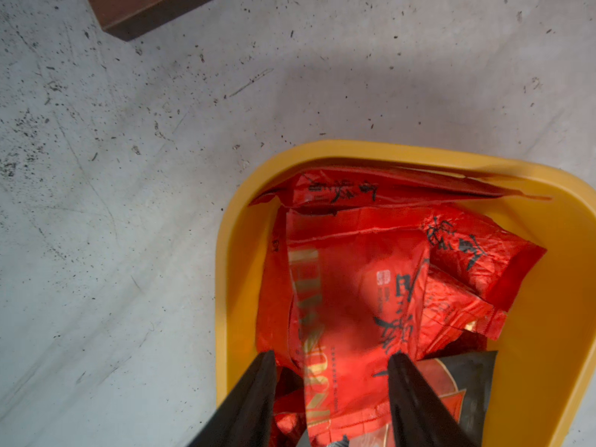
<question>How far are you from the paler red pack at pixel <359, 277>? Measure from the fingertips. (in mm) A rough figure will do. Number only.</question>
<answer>33</answer>
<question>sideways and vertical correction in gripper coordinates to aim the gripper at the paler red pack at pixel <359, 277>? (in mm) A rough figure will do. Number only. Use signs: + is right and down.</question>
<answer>[9, -28]</answer>
